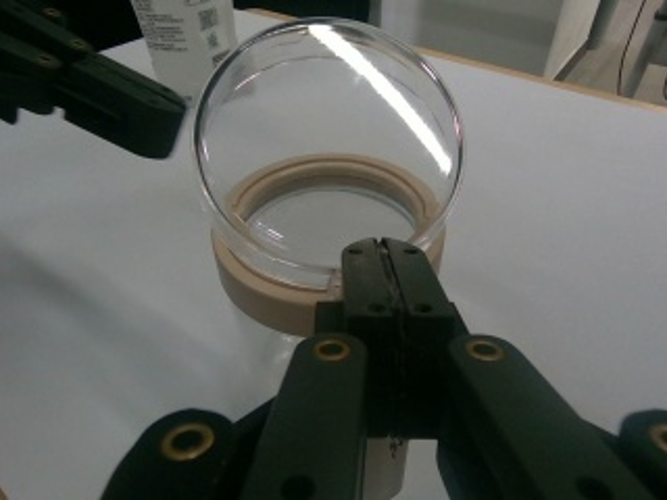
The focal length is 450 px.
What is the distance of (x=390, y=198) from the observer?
0.577ft

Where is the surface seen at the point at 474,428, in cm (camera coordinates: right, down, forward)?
(1.8, 2.3, 5.9)

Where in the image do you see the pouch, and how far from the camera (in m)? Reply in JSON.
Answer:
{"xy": [182, 32], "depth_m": 0.374}

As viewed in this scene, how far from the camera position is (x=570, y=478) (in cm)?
4.6

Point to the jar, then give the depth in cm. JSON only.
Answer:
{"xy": [328, 188], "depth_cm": 18.2}

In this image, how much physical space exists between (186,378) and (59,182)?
21.0 centimetres

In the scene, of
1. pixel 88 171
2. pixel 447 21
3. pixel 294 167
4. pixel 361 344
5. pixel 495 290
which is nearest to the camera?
pixel 361 344

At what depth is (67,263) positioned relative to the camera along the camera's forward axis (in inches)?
10.87

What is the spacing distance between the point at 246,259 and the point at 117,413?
4.85 inches

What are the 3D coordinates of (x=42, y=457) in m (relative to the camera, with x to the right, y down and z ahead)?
(-0.123, 0.088, 0.192)

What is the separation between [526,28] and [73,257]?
1.711 meters

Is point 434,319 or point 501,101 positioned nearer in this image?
point 434,319

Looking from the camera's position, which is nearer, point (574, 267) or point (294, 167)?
point (294, 167)

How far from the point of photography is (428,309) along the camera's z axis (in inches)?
3.25

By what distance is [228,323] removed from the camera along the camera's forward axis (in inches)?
9.42

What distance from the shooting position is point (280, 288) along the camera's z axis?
0.118m

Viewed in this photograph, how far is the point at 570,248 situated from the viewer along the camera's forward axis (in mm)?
273

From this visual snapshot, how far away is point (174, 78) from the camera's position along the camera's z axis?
1.315 feet

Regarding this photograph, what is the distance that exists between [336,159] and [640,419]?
143mm
